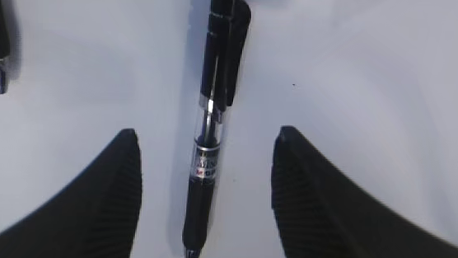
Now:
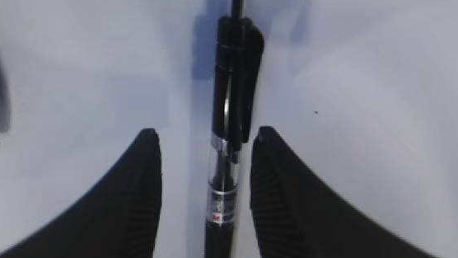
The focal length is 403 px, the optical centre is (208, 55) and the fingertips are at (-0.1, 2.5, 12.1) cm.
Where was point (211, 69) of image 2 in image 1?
[203, 35]
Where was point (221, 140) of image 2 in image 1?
[208, 100]
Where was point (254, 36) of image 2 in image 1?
[243, 9]
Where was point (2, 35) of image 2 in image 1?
out of view
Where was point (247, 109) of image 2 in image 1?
[232, 74]
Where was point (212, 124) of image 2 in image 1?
[201, 85]
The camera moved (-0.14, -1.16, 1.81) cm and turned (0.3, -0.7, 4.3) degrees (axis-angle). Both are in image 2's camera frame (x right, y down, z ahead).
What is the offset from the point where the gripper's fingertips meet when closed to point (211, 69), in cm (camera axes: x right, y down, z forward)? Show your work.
Match in image 1: (203, 35)
Lens distortion: small
Corrected for the turn = (203, 35) rotated by (-0.3, 0.7, -4.3) degrees = (207, 37)
Shift in y = 37 − 69 = -32 px
Pixels from centre = 37 − 55 = -18 px
Depth = (focal length × move down − pixels from centre × move ahead) ÷ shift = (403 × (-1.16) − (-18) × 1.81) ÷ (-32) = (-467.48 − (-32.58)) ÷ (-32) = -434.9 ÷ (-32) = 13.6 cm
Right of the camera = (x − centre x) × depth ÷ focal length = (211 − 208) × 13.6 ÷ 403 = 0.1 cm
Down from the camera = (y − centre y) × depth ÷ focal length = (69 − 55) × 13.6 ÷ 403 = 0.5 cm
Offset = (right, down, depth) − fingertips = (0.1, 0.5, 13.6) − (-0.1, 2.5, 12.1) = (0.2, -2.0, 1.5) cm
Between the fingers? no
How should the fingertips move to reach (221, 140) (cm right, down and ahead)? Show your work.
Match in image 1: (208, 100)
Lens distortion: small
Corrected for the turn = (208, 100) rotated by (-0.3, 0.7, -4.3) degrees = (216, 102)
Shift in y = 102 − 140 = -38 px
Pixels from centre = 102 − 55 = 47 px
Depth = (focal length × move down − pixels from centre × move ahead) ÷ shift = (403 × (-1.16) − 47 × 1.81) ÷ (-38) = (-467.48 − 85.07) ÷ (-38) = -552.55 ÷ (-38) = 14.5 cm
Right of the camera = (x − centre x) × depth ÷ focal length = (221 − 208) × 14.5 ÷ 403 = 0.5 cm
Down from the camera = (y − centre y) × depth ÷ focal length = (140 − 55) × 14.5 ÷ 403 = 3.1 cm
Offset = (right, down, depth) − fingertips = (0.5, 3.1, 14.5) − (-0.1, 2.5, 12.1) = (0.6, 0.6, 2.4) cm
Between the fingers? no
